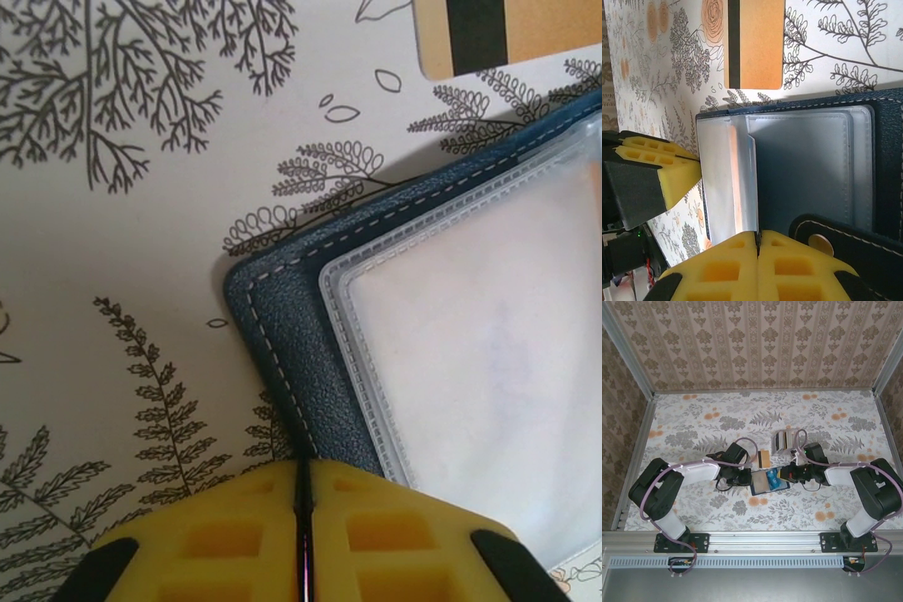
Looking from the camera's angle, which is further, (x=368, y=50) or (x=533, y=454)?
(x=533, y=454)

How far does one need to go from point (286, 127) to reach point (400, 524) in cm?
6.2

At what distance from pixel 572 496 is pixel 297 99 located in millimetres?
114

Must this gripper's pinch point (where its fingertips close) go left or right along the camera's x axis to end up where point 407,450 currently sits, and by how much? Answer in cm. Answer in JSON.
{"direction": "right", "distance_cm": 2.0}

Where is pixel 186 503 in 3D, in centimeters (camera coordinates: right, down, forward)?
(-1.7, 3.0, 7.2)

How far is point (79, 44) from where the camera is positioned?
62 millimetres

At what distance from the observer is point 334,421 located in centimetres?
8.9

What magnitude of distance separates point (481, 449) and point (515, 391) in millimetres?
14

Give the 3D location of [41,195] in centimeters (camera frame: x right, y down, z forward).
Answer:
(-3.5, -1.4, 6.4)

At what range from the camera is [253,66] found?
72mm

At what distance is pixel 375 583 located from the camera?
0.188 ft

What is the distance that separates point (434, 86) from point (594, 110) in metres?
0.04

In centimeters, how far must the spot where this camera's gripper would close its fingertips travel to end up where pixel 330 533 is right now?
3.1

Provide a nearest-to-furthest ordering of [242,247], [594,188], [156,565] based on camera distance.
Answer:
[156,565] < [242,247] < [594,188]

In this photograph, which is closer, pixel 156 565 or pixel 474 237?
pixel 156 565

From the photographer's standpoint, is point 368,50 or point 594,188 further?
point 594,188

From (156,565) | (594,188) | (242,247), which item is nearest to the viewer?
(156,565)

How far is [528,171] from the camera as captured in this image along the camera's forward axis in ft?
0.30

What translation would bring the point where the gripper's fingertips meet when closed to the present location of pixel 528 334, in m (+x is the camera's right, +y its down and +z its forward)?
(0.046, -0.028, 0.006)

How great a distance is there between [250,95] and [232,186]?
0.01 meters

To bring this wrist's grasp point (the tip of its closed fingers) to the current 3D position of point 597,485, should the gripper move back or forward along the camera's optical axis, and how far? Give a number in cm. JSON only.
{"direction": "forward", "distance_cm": 3.1}

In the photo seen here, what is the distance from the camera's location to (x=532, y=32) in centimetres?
9.1

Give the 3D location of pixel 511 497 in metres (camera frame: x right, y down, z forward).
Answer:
(0.047, 0.044, 0.110)

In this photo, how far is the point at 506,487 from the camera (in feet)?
0.35

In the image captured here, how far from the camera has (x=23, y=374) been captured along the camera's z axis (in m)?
0.07

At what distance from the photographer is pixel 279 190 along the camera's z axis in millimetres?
78
